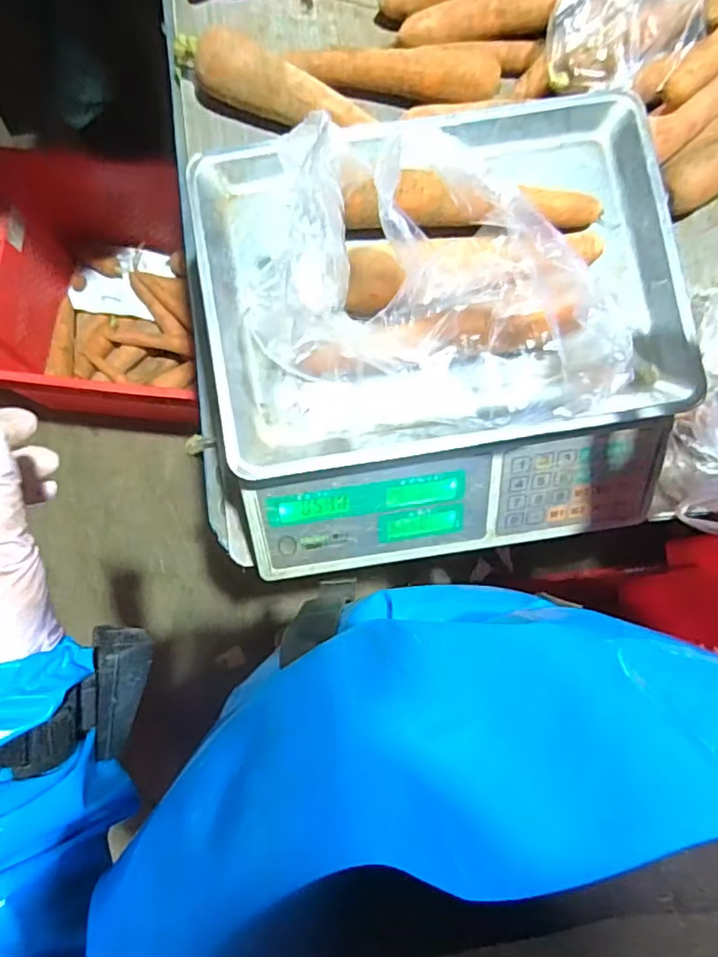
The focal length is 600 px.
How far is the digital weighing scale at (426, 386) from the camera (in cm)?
47.6
